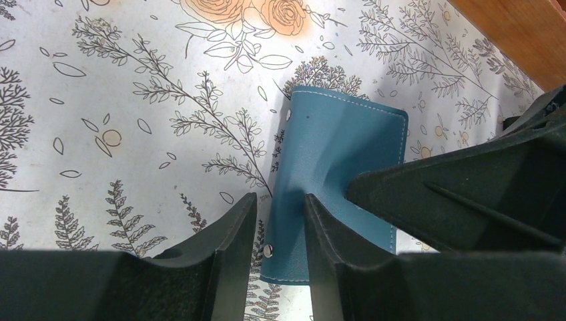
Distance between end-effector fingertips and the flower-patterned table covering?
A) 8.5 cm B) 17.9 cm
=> A
